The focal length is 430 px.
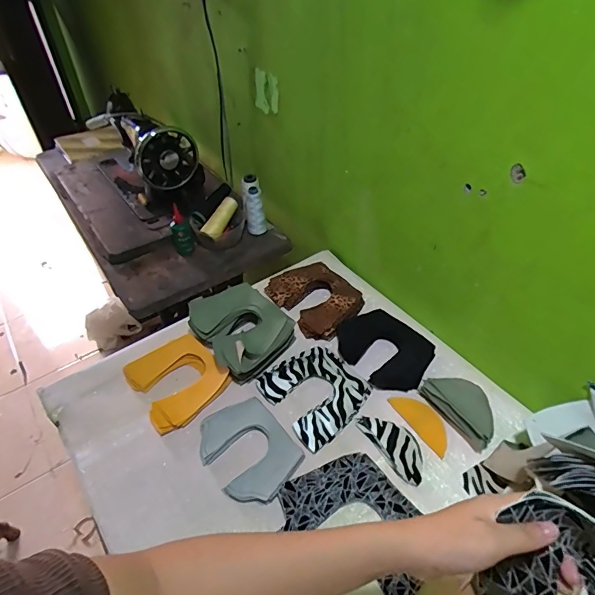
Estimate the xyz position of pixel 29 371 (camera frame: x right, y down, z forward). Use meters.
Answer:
(-1.015, 0.281, 1.639)

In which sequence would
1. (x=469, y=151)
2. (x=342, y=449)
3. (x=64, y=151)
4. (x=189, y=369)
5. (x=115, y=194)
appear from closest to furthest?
(x=469, y=151) → (x=342, y=449) → (x=189, y=369) → (x=115, y=194) → (x=64, y=151)

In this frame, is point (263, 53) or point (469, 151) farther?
point (263, 53)

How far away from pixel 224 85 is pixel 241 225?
1.048 ft

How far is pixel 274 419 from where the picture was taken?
0.67 meters

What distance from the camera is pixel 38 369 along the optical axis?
1.64 metres

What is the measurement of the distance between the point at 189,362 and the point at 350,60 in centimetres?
56.1

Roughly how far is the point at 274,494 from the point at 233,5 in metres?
0.87

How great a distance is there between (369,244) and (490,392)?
343 mm

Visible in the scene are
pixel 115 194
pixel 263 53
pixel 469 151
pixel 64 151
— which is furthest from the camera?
pixel 64 151

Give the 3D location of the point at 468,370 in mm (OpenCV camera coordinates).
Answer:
(284, 121, 719)

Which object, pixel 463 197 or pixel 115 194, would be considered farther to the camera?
pixel 115 194

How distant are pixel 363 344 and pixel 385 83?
41.8 centimetres

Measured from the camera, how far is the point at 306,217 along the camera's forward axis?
969mm

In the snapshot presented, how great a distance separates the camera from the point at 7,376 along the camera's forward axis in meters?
1.64

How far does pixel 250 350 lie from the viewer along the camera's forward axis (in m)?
0.69

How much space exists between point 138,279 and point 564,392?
2.624 ft

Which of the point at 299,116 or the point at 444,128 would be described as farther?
the point at 299,116

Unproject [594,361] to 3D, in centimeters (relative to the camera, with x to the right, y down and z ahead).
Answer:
(38.2, 8.2, 55.7)

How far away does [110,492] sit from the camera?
0.61 m

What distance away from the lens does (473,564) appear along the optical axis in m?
0.31

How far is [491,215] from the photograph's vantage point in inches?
23.09

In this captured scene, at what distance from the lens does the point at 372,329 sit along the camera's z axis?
77.1 cm
